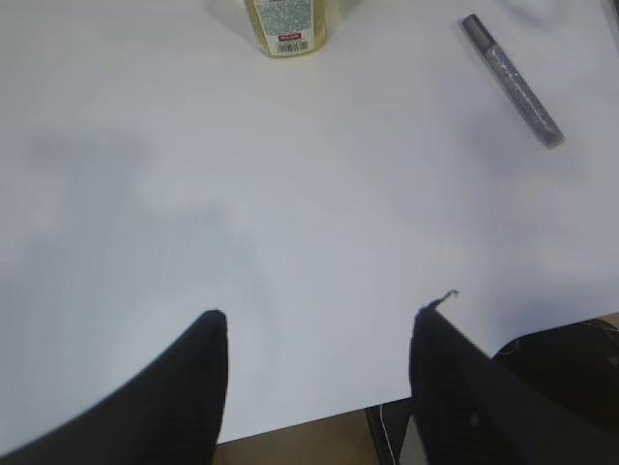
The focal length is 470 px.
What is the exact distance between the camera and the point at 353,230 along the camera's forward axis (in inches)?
15.31

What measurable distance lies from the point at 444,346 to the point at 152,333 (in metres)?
0.333

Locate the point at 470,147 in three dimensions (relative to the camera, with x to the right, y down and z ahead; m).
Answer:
(0.132, -0.057, 0.395)

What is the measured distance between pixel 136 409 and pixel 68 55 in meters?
0.425

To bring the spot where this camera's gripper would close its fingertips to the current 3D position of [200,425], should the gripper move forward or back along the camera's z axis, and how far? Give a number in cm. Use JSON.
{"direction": "back", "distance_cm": 2.4}

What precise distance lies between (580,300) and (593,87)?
17.5 cm

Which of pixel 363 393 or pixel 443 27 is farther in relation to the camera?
pixel 443 27

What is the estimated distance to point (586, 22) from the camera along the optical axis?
1.330 ft

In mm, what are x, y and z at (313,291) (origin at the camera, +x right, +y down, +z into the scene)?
(3, 60, 383)

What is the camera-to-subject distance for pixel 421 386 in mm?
109

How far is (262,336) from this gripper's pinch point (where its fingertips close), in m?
0.270

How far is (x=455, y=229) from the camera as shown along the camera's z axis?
38.6 cm

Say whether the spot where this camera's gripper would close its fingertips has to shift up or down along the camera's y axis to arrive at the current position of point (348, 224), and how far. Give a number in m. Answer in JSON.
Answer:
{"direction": "up", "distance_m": 0.026}

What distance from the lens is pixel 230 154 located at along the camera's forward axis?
0.401m

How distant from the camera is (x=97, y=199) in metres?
0.401

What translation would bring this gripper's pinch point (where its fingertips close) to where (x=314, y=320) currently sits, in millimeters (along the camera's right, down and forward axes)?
(1, 51, 260)

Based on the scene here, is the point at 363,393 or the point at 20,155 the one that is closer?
the point at 363,393

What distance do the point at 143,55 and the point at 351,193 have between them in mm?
217

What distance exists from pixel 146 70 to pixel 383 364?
31.6cm

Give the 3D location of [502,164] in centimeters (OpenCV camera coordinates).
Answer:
(15.7, -4.3, 39.2)

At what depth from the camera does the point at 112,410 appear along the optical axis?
2.99 inches

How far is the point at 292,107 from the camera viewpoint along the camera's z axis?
405mm

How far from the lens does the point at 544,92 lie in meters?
0.399

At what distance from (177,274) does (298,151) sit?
0.466 feet

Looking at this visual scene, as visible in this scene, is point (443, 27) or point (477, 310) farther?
point (443, 27)
